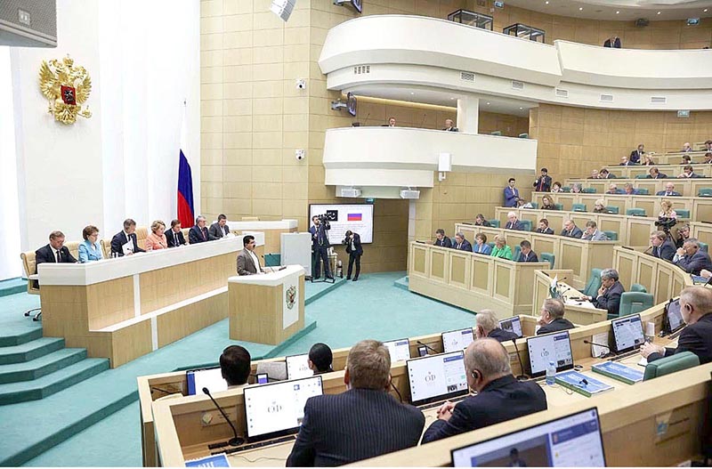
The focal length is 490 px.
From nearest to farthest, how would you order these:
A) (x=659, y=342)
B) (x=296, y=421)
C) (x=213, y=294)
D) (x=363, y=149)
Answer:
(x=296, y=421) < (x=659, y=342) < (x=213, y=294) < (x=363, y=149)

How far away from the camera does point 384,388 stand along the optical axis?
2.06 metres

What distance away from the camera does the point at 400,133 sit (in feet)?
36.8

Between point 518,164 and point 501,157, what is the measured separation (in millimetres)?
580

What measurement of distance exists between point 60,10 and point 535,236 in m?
9.19

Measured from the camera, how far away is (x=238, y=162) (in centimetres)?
1259

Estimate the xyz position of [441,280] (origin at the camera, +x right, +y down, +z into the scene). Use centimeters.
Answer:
(174, 94, 990)

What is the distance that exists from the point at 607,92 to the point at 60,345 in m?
14.9

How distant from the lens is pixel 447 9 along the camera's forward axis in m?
13.4

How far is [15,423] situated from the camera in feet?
13.2

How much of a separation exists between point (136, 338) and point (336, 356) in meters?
3.15

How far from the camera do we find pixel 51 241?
5.71 m

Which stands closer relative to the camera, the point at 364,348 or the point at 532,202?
the point at 364,348

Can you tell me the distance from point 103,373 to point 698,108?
1665 centimetres

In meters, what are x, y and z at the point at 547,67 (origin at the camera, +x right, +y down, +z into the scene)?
(5.04, -4.40, 12.88)

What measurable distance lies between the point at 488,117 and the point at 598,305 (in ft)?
34.1

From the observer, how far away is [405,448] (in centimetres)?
193

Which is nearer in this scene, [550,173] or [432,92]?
[432,92]

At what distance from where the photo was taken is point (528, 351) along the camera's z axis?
3678mm

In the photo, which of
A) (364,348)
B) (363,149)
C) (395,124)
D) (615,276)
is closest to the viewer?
(364,348)

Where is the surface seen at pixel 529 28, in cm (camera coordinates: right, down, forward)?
(460, -544, 1295)

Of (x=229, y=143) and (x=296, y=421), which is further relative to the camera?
(x=229, y=143)

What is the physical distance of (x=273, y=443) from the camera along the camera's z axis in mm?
2594
